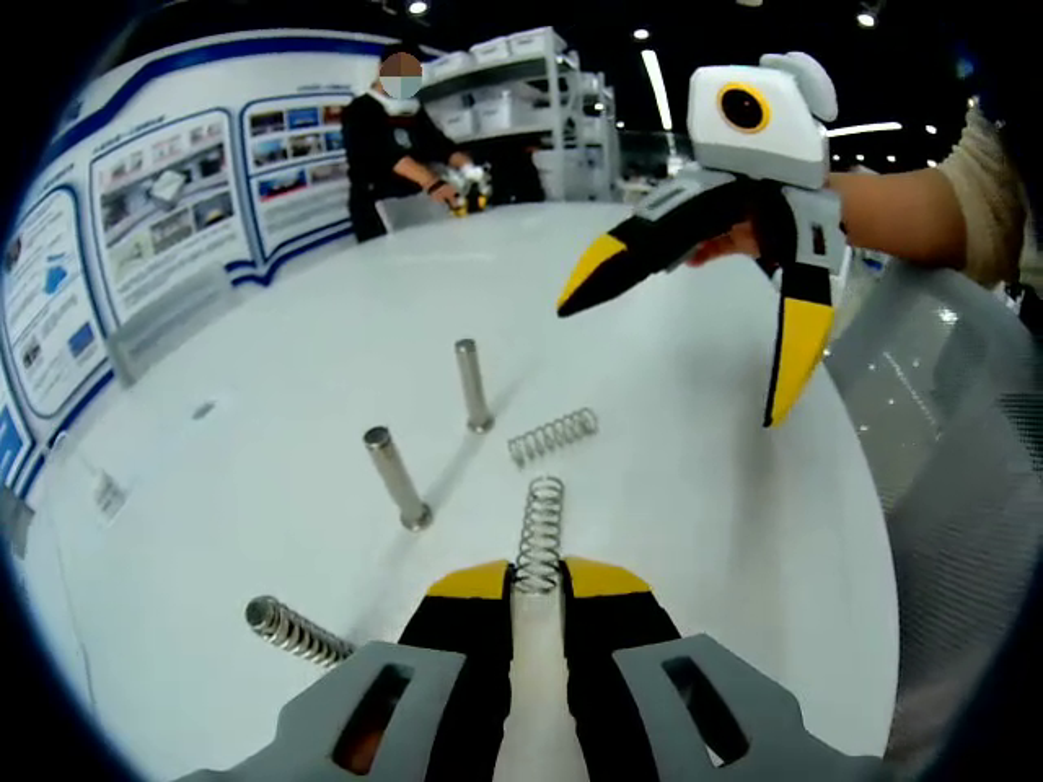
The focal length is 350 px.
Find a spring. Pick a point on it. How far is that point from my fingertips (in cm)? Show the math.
Where the fingertips would meet: at (536, 560), depth ~ 11.6 cm
Spring: at (577, 424), depth ~ 20.4 cm
Ahead = object depth - fingertip depth = 20.4 - 11.6 = 8.8 cm
Right of the fingertips ~ 2.7 cm
Down from the fingertips ~ -4.3 cm
Distance = sqrt(ahead**2 + right**2 + down**2) = sqrt(8.8**2 + 2.7**2 + (-4.3)**2) = 10.2 cm
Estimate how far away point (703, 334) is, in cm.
29.0
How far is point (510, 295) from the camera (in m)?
0.399
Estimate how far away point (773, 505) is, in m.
0.142
